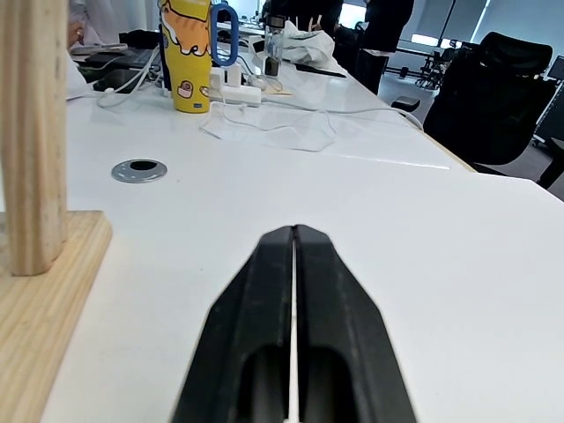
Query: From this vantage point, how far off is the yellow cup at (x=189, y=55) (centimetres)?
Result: 47.5 cm
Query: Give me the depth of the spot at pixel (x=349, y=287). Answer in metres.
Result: 0.067 m
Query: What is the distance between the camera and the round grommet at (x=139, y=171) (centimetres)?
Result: 32.3 cm
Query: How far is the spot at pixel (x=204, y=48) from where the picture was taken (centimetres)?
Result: 48.5 cm
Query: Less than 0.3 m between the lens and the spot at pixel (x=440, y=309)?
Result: Yes
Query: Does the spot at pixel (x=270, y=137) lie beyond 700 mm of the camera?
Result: No
